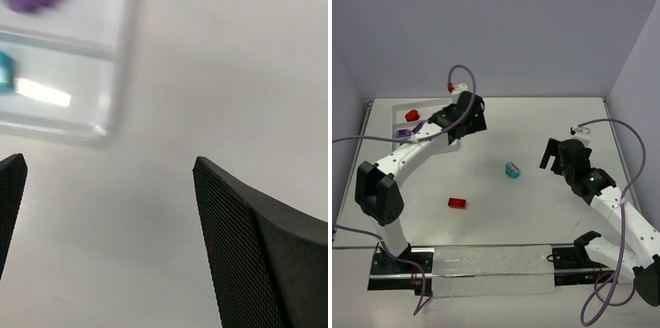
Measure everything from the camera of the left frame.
- fingertips to the tray at (121, 21), forward component along the tool axis only? Use mm. Number only.
= 211
- Is the gripper's aim off the tray at (121, 21) by no more than 50 millimeters? Return a boolean.
= false
